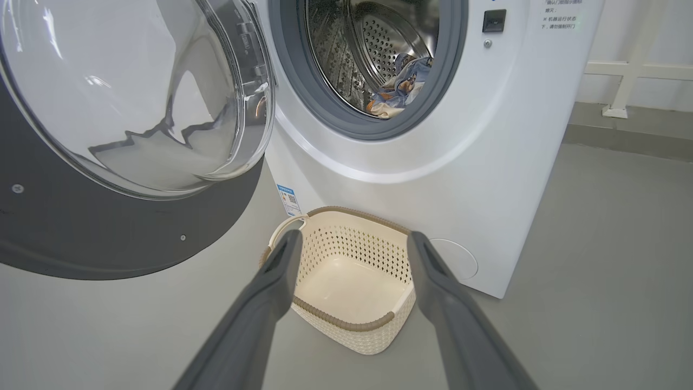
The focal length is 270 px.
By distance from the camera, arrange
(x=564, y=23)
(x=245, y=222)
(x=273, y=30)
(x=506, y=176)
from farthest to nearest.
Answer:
(x=245, y=222)
(x=273, y=30)
(x=506, y=176)
(x=564, y=23)

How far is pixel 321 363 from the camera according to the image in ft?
1.454

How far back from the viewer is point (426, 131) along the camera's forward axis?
15.54 inches

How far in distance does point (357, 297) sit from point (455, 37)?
472 mm

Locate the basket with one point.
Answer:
[346,320]

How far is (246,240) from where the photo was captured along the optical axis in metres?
0.736

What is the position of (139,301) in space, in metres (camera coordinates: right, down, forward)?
(-0.479, 0.253, 0.606)

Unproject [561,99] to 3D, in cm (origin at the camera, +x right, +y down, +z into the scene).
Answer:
(21.9, -9.5, 26.5)

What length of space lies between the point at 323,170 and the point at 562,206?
608 mm

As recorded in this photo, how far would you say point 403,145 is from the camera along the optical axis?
432 millimetres

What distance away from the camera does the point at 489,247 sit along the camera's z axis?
419mm

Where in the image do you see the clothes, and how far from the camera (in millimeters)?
[397,87], 477 millimeters

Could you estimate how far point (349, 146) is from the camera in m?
0.501

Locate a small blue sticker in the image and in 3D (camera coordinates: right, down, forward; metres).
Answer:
(288, 200), at (-0.153, 0.019, 0.720)

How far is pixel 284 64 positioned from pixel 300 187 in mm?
275

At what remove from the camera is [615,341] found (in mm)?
398

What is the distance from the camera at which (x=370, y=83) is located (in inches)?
26.94

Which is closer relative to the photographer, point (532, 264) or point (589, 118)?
point (532, 264)

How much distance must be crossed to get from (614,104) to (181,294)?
1294 mm

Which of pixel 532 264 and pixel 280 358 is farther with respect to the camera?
pixel 532 264

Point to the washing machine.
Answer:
(487, 162)
